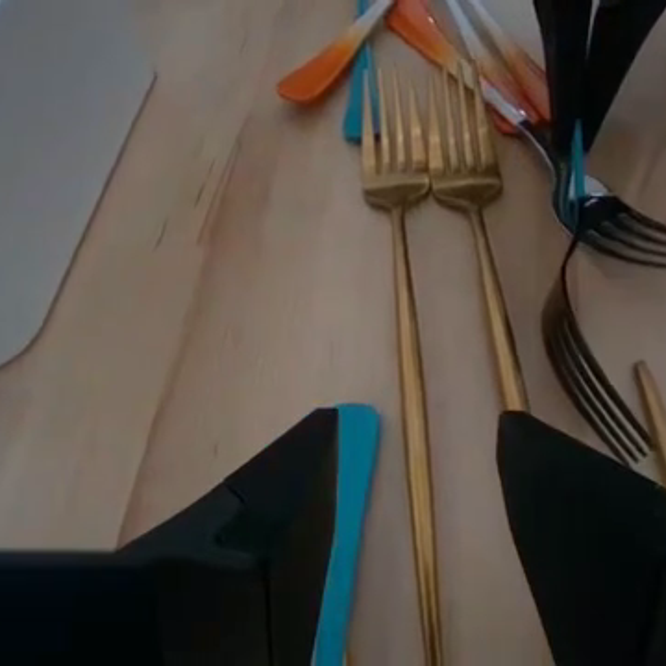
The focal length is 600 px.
EE-frame delta to the gold fork seen at (394, 176) = 2 mm left; 35 mm up; 147 mm forward
the gold handle seen at (407, 311) ahead of fingertips along the tool axis = 101 mm
